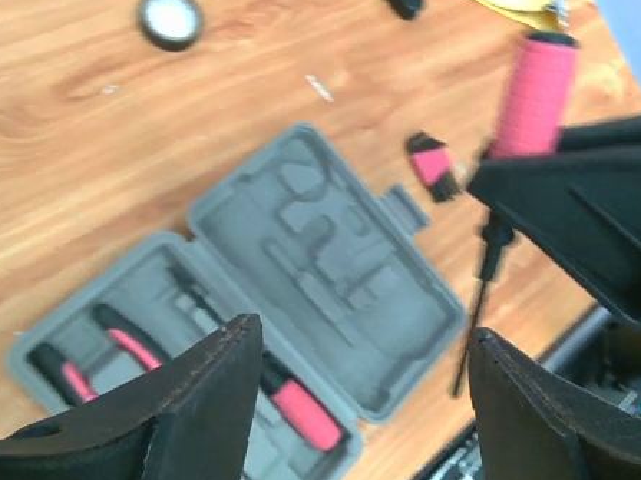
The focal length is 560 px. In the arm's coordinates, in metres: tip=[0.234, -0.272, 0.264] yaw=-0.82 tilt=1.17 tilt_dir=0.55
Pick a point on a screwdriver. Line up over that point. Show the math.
Screwdriver: pixel (301, 409)
Where the gripper would land: (203, 374)
Gap right in the image ≈ 0.063 m
Gap up in the image ≈ -0.020 m
Image right, in the arm's axes = (cos(yaw), sin(yaw)) = (cos(-0.82), sin(-0.82)) = (0.682, -0.731)
Image up, in the arm's axes = (-sin(yaw), cos(yaw)) = (0.731, 0.682)
Move = gap right × image right + gap up × image up = 0.063 × (0.682, -0.731) + (-0.020) × (0.731, 0.682) = (0.028, -0.060) m
Goal = tip + move = (0.234, -0.272) + (0.028, -0.060) = (0.262, -0.332) m
Length of the move = √(0.028² + (-0.060)²) = 0.066 m
Lined up before the move (within 0.02 m)? 0.066 ≥ 0.02, so no
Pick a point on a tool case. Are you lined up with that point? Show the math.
Tool case: pixel (294, 247)
Where the gripper would land: (203, 374)
Gap right in the image ≈ 0.055 m
Gap up in the image ≈ 0.093 m
Image right, in the arm's axes = (cos(yaw), sin(yaw)) = (cos(-0.82), sin(-0.82)) = (0.682, -0.731)
Image up, in the arm's axes = (-sin(yaw), cos(yaw)) = (0.731, 0.682)
Move = gap right × image right + gap up × image up = 0.055 × (0.682, -0.731) + 0.093 × (0.731, 0.682) = (0.105, 0.023) m
Goal = tip + move = (0.234, -0.272) + (0.105, 0.023) = (0.339, -0.249) m
Length of the move = √(0.105² + 0.023²) = 0.107 m
Lined up (within 0.02 m)? 0.107 ≥ 0.02, so no
